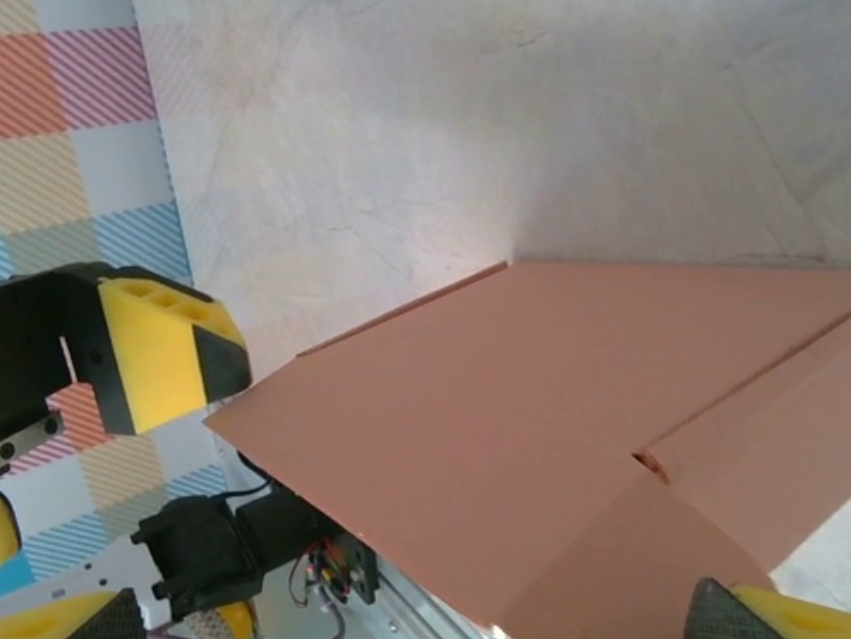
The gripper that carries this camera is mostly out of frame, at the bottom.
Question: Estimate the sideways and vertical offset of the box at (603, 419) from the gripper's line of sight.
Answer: Right: 1.6 inches and up: 0.0 inches

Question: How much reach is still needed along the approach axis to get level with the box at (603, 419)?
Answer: 2.2 inches

